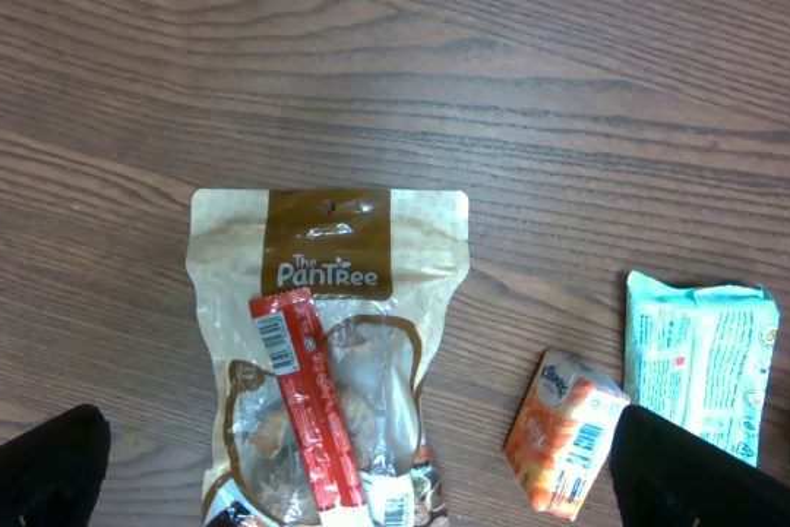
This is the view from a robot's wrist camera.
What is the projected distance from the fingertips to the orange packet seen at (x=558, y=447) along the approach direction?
4.2 inches
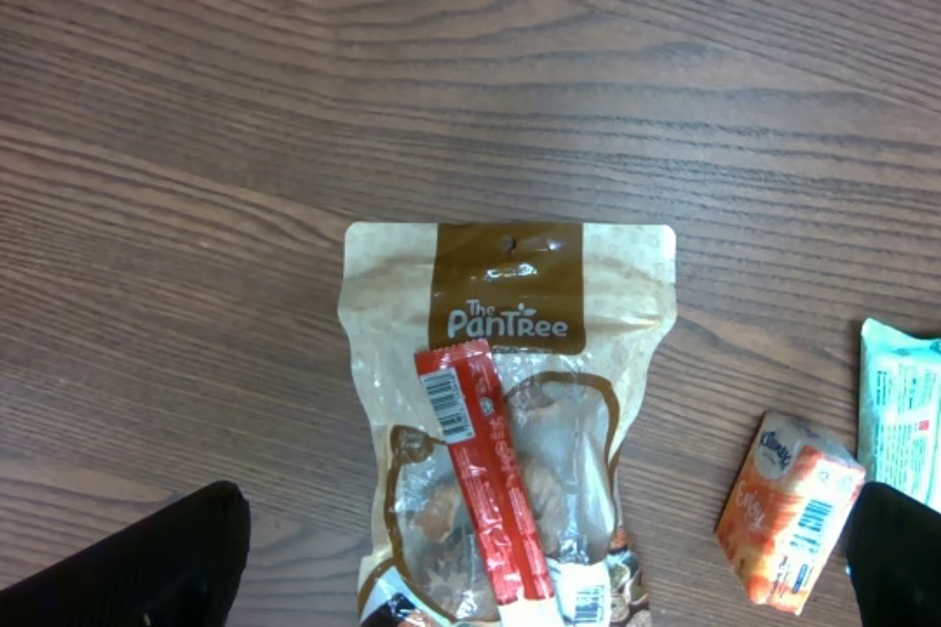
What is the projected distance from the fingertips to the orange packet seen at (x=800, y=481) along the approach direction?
4.5 inches
